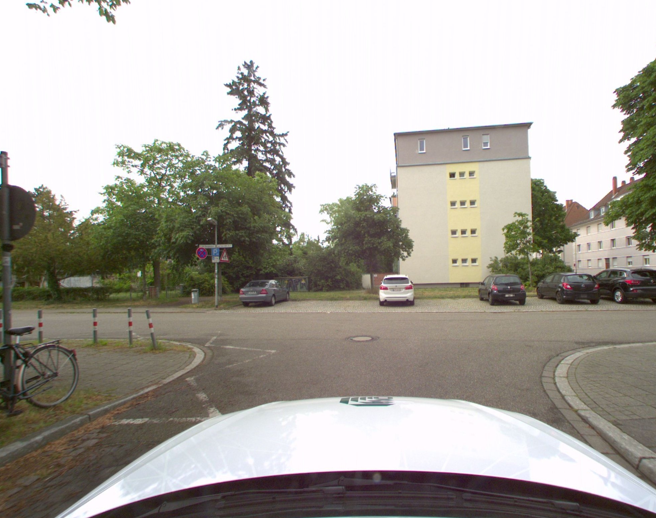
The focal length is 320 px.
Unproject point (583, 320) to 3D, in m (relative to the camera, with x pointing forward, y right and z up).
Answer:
(8.68, 7.49, -1.75)

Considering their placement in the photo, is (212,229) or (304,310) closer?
(304,310)

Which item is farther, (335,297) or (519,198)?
(519,198)

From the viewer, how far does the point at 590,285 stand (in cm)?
1360

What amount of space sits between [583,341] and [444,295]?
12.8 metres

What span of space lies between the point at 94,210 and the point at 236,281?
37.4 feet

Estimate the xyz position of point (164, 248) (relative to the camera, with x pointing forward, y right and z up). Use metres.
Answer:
(19.54, -9.08, 0.54)

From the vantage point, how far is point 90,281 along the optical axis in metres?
41.1

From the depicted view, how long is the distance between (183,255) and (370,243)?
1078 centimetres

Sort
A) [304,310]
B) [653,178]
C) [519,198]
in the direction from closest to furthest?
[304,310], [653,178], [519,198]

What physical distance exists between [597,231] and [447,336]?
209 feet

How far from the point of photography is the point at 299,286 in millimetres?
30947

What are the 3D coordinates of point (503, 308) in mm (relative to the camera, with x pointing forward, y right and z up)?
(13508, 7767, -2154)

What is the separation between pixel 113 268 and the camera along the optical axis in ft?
71.7

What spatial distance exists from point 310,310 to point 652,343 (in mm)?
12058

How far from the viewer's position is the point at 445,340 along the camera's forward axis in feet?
21.7

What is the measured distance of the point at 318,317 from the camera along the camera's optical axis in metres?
11.6

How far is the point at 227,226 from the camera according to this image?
20688 millimetres

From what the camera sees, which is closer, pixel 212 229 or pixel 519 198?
pixel 212 229

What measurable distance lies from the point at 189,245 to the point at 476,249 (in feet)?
79.4

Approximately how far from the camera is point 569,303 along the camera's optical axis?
14022mm

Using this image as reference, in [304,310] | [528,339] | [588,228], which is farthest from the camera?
[588,228]

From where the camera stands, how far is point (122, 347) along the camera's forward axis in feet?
24.0
